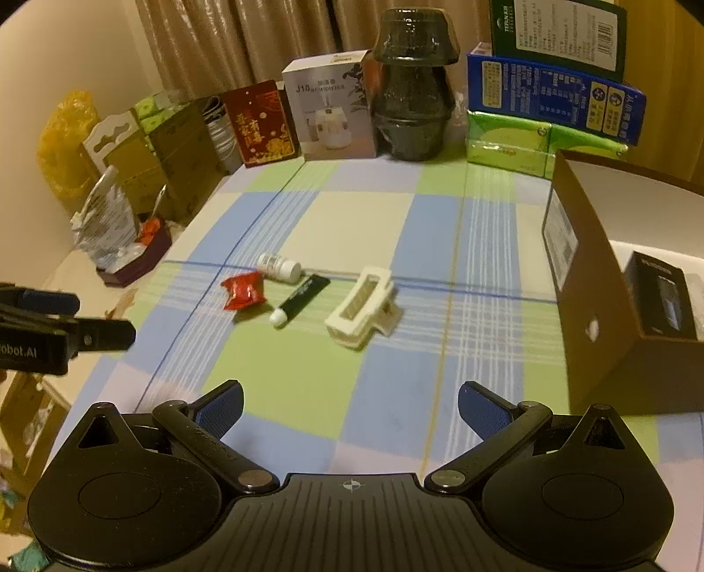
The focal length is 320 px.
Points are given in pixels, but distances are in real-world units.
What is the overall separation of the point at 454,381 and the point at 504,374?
46 millimetres

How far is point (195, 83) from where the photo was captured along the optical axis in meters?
1.38

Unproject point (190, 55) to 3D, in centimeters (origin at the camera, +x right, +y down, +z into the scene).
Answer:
(-85.1, -133.0, 122.7)

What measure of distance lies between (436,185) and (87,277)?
1.31m

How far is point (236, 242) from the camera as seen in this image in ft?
1.44

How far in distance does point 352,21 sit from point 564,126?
1.18 metres

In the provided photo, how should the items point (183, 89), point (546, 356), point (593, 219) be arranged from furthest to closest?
point (183, 89) > point (546, 356) > point (593, 219)

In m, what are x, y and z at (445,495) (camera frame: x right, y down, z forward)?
(0.018, 0.036, 0.053)

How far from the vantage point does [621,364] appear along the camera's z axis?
0.498 feet

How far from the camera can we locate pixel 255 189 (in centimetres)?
52.6

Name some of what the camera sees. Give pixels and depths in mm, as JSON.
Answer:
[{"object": "box", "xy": [585, 282], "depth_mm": 218}, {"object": "clip", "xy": [364, 308], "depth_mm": 298}]

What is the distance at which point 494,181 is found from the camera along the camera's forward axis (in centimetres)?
44.1

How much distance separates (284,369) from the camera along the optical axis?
29.7 cm

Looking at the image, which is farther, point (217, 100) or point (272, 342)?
point (217, 100)

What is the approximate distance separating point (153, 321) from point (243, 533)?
0.40m

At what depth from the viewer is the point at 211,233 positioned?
1.522 ft

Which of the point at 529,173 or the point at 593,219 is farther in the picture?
the point at 529,173

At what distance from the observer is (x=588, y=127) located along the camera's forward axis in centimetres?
33.2
